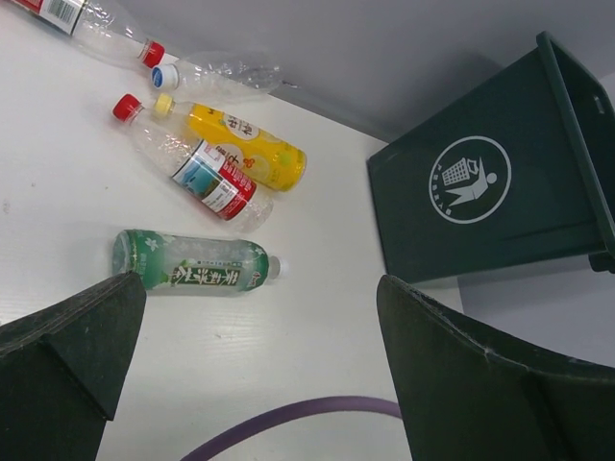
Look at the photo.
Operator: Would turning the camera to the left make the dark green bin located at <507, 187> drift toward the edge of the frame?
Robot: Yes
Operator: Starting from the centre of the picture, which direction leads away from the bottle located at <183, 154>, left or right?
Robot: Right
